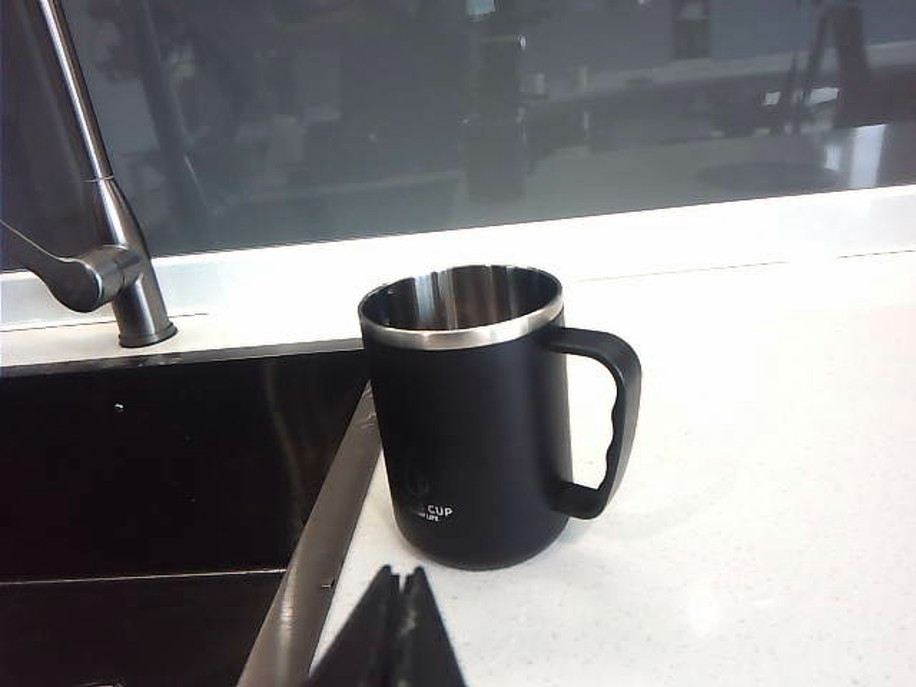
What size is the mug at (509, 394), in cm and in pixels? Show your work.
Physical span ≈ 12.8 cm
Edge pixels: (485, 264), (538, 552)
Span in the image = √((538 − 485)² + (552 − 264)²) = 293 px
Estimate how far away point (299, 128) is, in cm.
59.0
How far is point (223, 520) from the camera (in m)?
0.549
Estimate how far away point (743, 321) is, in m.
0.490
